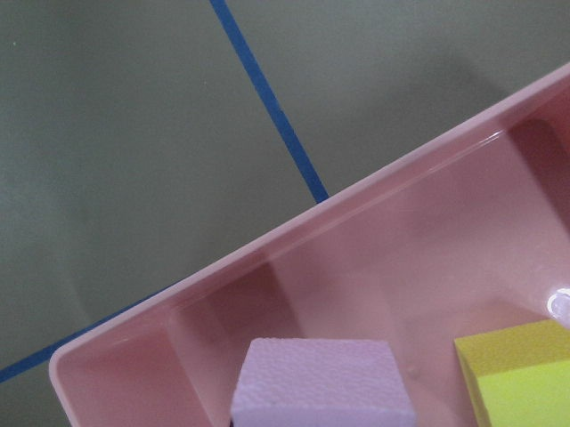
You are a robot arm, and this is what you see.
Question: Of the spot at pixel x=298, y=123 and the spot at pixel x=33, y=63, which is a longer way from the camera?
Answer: The spot at pixel x=33, y=63

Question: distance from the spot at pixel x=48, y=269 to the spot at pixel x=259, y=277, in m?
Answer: 0.185m

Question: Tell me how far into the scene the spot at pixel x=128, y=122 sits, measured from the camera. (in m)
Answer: 0.325m

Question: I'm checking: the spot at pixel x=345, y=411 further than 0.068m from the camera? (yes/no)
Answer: Yes

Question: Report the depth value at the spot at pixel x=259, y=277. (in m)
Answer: 0.299m

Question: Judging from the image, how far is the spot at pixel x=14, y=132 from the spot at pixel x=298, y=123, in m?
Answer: 0.246m

